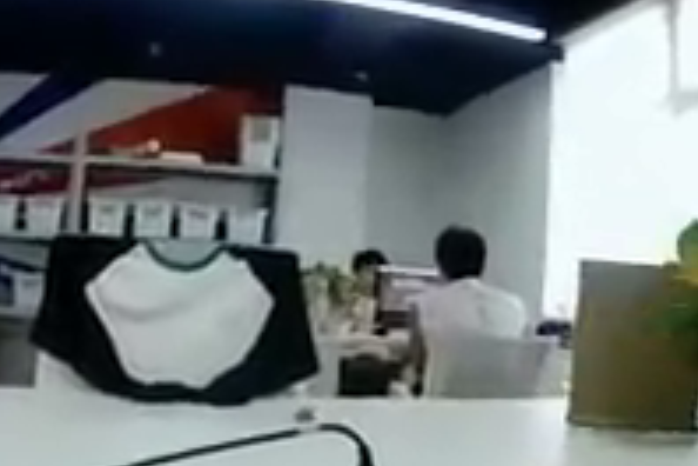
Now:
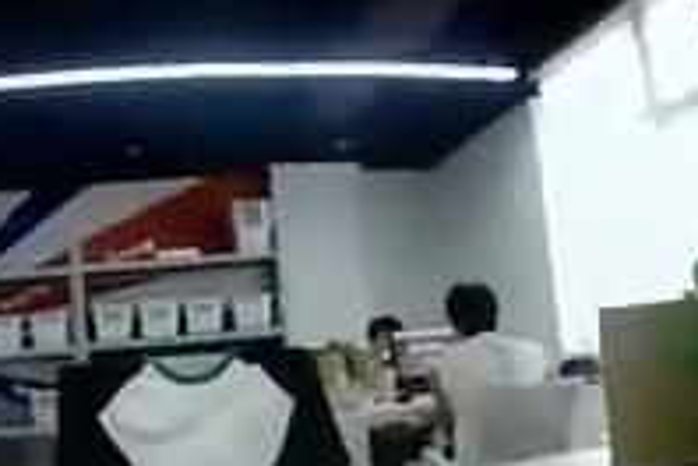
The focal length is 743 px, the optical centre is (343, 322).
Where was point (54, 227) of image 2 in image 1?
[63, 116]
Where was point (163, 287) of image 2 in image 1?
[162, 189]
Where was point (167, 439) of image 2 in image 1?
[148, 318]
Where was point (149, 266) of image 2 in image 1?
[152, 166]
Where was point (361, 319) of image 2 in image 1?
[350, 248]
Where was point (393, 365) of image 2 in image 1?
[375, 296]
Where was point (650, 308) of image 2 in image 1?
[628, 268]
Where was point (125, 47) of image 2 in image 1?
out of view
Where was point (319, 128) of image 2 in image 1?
[339, 57]
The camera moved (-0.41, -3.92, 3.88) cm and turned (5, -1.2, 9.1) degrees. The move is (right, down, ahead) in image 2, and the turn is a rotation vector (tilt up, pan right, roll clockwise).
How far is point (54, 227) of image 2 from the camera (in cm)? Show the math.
In image 1: (63, 116)
Lens distortion: too large to triangulate
Estimated depth ≈ 519.6 cm
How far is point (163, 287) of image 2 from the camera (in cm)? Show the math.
In image 1: (162, 189)
Lens distortion: small
With the camera's turn undone = (162, 189) rotated by (-5, 1.2, -9.1) degrees = (167, 284)
Parallax in x = 167 - 163 = 4 px, too small to triangulate
Estimated depth ≈ 520.8 cm
